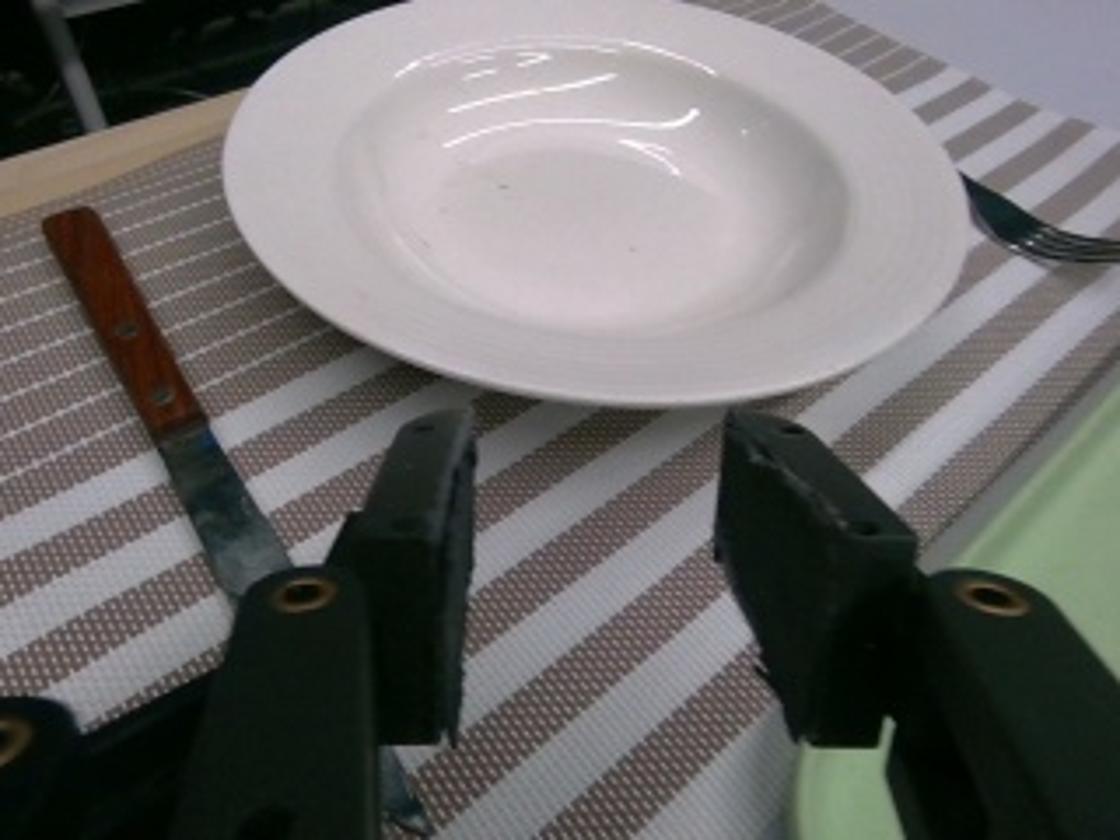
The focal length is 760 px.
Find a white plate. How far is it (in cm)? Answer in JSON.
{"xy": [589, 197], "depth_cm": 24.7}
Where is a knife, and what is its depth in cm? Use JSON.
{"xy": [246, 551], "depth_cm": 16.6}
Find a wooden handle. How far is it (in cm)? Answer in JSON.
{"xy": [82, 243], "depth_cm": 22.0}
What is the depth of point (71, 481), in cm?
17.9
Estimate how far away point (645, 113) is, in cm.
26.8
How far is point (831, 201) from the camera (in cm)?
22.8
